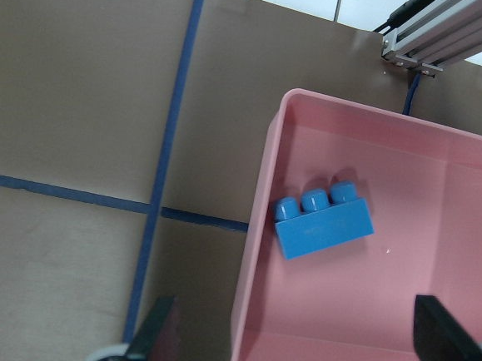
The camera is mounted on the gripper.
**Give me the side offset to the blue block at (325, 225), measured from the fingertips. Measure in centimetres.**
Right by 4.1 centimetres.

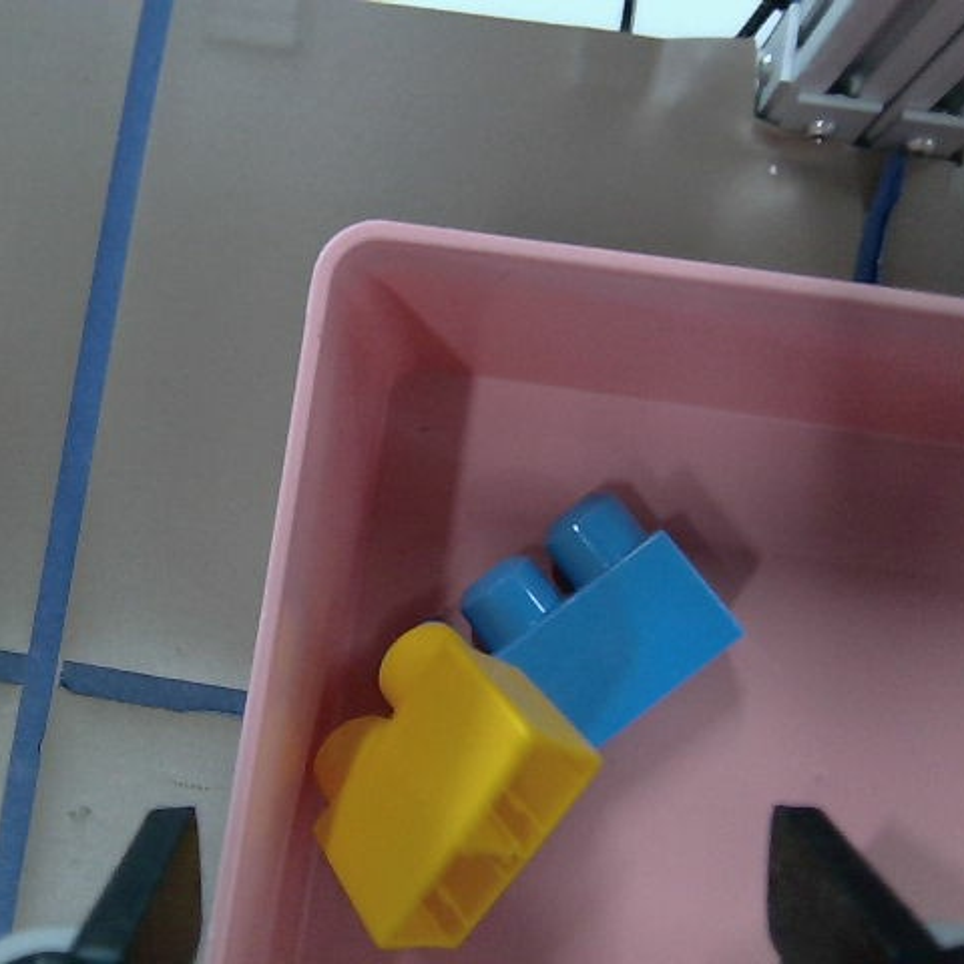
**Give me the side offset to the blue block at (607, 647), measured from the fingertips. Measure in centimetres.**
Right by 4.0 centimetres.

